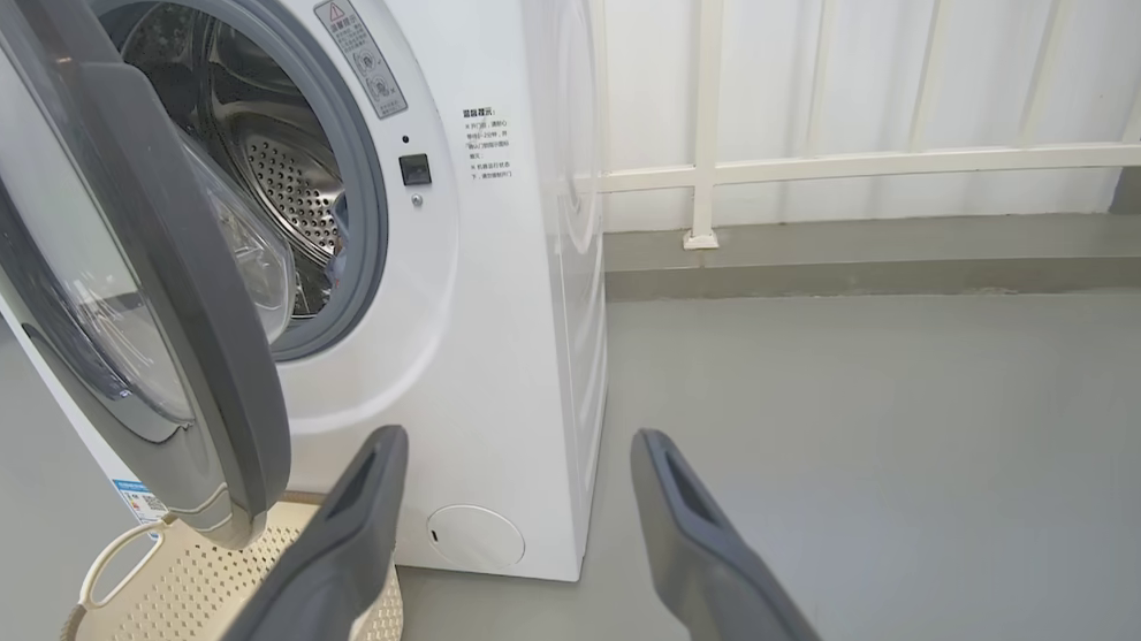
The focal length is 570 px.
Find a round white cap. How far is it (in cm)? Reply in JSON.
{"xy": [476, 538], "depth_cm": 57.7}
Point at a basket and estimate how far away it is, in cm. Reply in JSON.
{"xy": [203, 605], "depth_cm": 61.7}
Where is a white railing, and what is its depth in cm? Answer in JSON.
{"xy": [917, 157], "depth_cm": 102.9}
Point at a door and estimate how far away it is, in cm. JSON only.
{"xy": [191, 318], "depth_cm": 22.9}
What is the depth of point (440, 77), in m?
0.36
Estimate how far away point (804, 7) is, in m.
0.95
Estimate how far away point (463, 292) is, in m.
0.43
